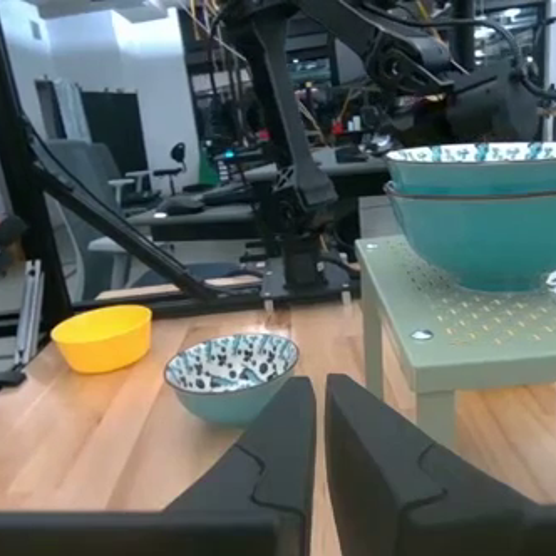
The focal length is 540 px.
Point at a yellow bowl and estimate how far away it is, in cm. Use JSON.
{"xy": [102, 337], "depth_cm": 60.8}
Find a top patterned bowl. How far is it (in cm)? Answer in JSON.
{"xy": [486, 168], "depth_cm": 22.9}
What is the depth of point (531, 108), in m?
0.514
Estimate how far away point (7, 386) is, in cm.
62.9
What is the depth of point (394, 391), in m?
0.503
